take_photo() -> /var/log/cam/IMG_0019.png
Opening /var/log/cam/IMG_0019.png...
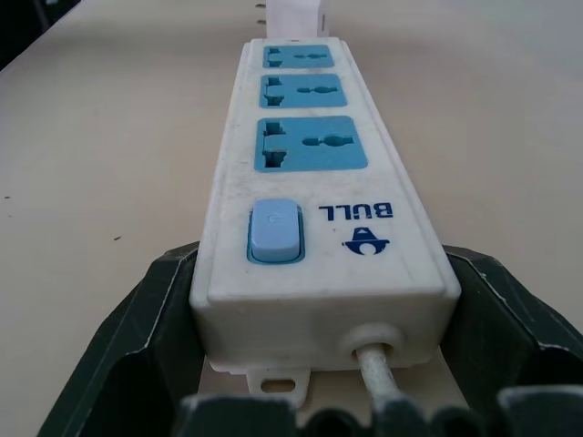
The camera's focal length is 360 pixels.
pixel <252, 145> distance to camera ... 112 millimeters
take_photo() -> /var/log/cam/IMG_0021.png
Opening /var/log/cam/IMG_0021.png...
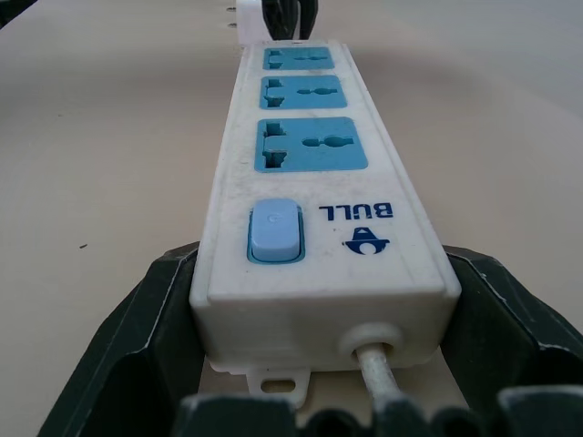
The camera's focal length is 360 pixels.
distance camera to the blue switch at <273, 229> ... 77 millimeters
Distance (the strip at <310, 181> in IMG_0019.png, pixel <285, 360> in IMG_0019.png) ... 45 millimeters
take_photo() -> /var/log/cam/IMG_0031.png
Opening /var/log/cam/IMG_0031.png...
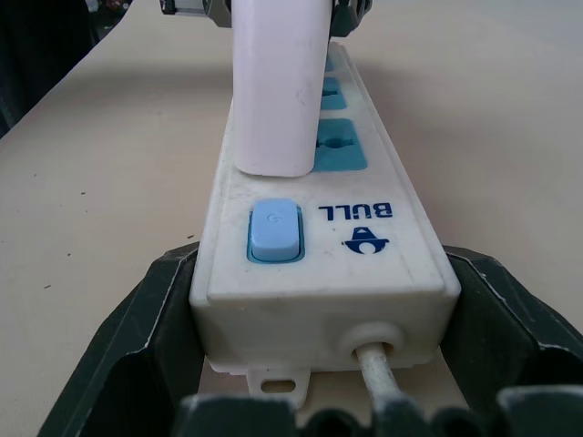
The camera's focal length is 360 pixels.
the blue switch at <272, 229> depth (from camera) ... 78 millimeters
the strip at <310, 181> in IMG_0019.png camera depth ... 96 millimeters
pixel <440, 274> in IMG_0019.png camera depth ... 72 millimeters
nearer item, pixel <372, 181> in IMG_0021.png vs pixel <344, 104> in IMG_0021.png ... pixel <372, 181> in IMG_0021.png
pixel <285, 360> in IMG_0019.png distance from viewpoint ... 81 millimeters
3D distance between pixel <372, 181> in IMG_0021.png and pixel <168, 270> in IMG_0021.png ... 55 millimeters
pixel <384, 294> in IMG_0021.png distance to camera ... 69 millimeters
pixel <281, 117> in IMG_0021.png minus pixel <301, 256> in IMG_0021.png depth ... 47 millimeters
